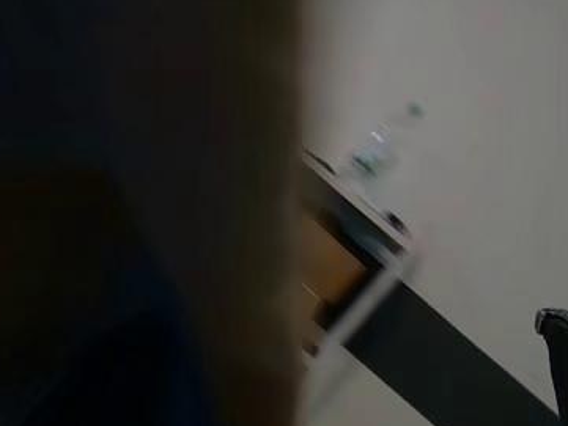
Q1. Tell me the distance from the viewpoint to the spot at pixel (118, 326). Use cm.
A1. 9.0 cm.

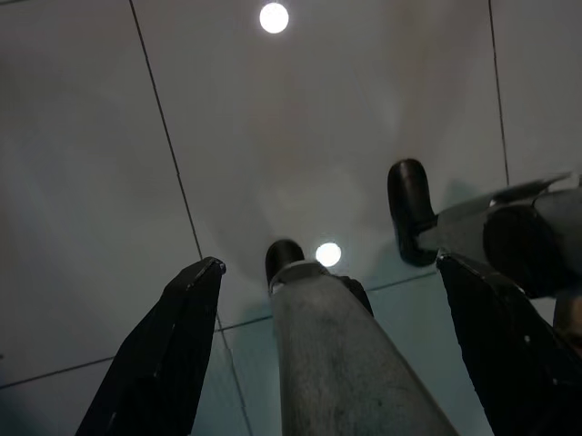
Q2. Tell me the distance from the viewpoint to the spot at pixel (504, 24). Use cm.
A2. 58.6 cm.

